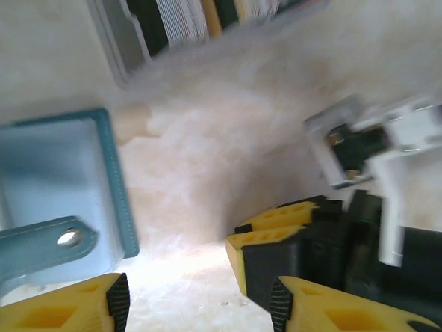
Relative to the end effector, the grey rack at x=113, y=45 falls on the left.
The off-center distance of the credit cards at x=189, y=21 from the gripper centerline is 0.6 centimetres to the left.
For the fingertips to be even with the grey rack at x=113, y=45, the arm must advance 13.9 centimetres.
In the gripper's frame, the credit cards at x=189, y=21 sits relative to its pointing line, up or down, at 8.0 centimetres up.
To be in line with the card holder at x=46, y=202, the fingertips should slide 9.6 centimetres to the left.
